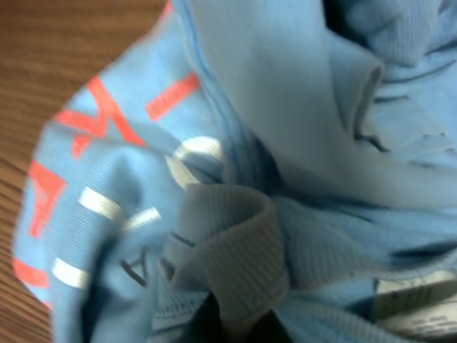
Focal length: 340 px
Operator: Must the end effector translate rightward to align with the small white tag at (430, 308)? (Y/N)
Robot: Y
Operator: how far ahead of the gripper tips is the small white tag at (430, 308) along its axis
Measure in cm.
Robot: 0.8
